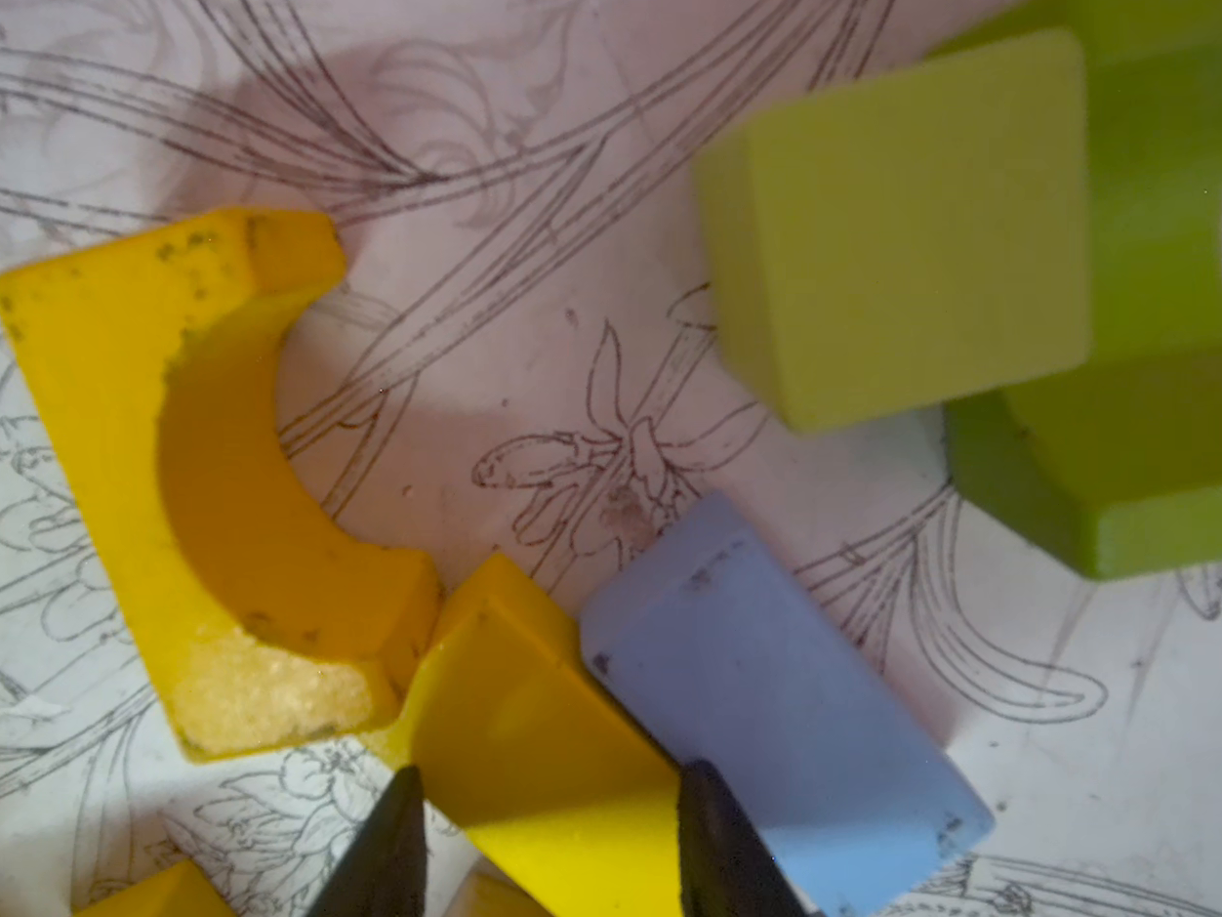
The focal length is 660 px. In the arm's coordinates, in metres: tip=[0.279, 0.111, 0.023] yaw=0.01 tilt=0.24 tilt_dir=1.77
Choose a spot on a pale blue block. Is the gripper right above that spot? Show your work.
Pale blue block: at (775, 699)
Going straight down, the gripper lands at: (554, 800)
Error right in the image ≈ 0.030 m
Error up in the image ≈ 0.016 m
Image right, in the arm's axes = (cos(yaw), sin(yaw)) = (cos(0.01), sin(0.01)) = (1.000, 0.010)
Image up, in the arm's axes = (-sin(yaw), cos(yaw)) = (-0.010, 1.000)
Move = error right × image right + error up × image up = 0.030 × (1.000, 0.010) + 0.016 × (-0.010, 1.000) = (0.030, 0.016) m
New position = tip + move = (0.279, 0.111) + (0.030, 0.016) = (0.309, 0.127) m
Length of the move = √(0.030² + 0.016²) = 0.034 m
Lined up (within 0.02 m)? 0.034 ≥ 0.02, so no
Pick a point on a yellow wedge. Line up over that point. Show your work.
Yellow wedge: at (521, 729)
Going straight down, the gripper lands at: (554, 800)
Error right in the image ≈ -0.005 m
Error up in the image ≈ 0.011 m
Image right, in the arm's axes = (cos(yaw), sin(yaw)) = (cos(0.01), sin(0.01)) = (1.000, 0.010)
Image up, in the arm's axes = (-sin(yaw), cos(yaw)) = (-0.010, 1.000)
Move = error right × image right + error up × image up = -0.005 × (1.000, 0.010) + 0.011 × (-0.010, 1.000) = (-0.005, 0.011) m
New position = tip + move = (0.279, 0.111) + (-0.005, 0.011) = (0.274, 0.122) m
Length of the move = √((-0.005)² + 0.011²) = 0.012 m
Lined up already (within 0.02 m)? 0.012 < 0.02, so yes
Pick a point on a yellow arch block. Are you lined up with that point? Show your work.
Yellow arch block: at (228, 484)
Going straight down, the gripper lands at: (554, 800)
Error right in the image ≈ -0.043 m
Error up in the image ≈ 0.044 m
Image right, in the arm's axes = (cos(yaw), sin(yaw)) = (cos(0.01), sin(0.01)) = (1.000, 0.010)
Image up, in the arm's axes = (-sin(yaw), cos(yaw)) = (-0.010, 1.000)
Move = error right × image right + error up × image up = -0.043 × (1.000, 0.010) + 0.044 × (-0.010, 1.000) = (-0.043, 0.044) m
New position = tip + move = (0.279, 0.111) + (-0.043, 0.044) = (0.236, 0.155) m
Length of the move = √((-0.043)² + 0.044²) = 0.062 m
Lined up (within 0.02 m)? 0.062 ≥ 0.02, so no
